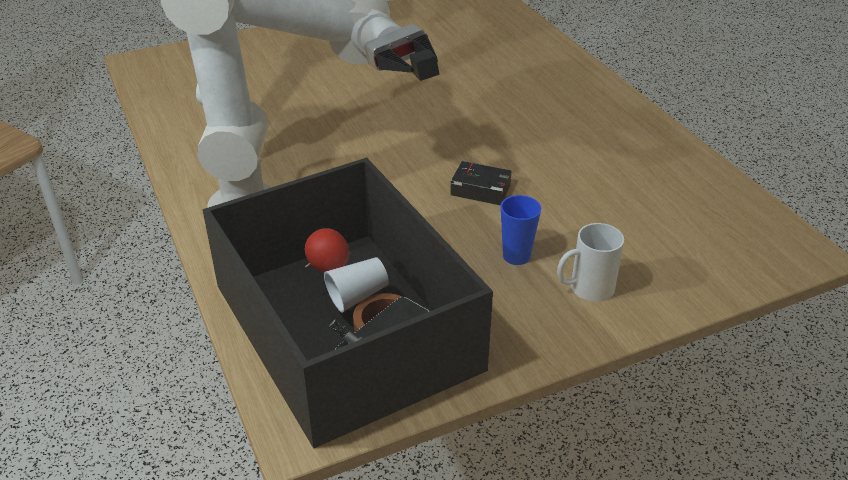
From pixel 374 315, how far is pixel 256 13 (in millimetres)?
533

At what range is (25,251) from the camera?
8.577ft

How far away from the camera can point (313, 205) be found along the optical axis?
1539mm

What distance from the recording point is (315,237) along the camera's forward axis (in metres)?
1.439

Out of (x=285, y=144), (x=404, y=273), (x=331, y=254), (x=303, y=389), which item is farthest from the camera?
(x=285, y=144)

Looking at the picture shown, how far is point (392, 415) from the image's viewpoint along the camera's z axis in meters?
1.324

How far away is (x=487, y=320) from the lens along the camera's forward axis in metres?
1.318

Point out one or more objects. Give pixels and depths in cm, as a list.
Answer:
- mug (593, 263): 146.5 cm
- cube (424, 64): 146.2 cm

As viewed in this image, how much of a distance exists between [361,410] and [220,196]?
23.73 inches

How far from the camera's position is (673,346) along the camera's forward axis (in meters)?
1.463

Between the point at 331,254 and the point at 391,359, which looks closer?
the point at 391,359

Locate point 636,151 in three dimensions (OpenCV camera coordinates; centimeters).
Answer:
(45.0, -18.7, 187.3)

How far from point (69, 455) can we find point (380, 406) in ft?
3.580

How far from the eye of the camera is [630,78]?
341.9 centimetres

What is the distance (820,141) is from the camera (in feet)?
10.089

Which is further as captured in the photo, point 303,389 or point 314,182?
point 314,182

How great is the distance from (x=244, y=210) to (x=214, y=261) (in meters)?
0.104

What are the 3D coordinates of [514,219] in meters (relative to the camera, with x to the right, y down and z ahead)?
(0.155, -0.035, 1.514)
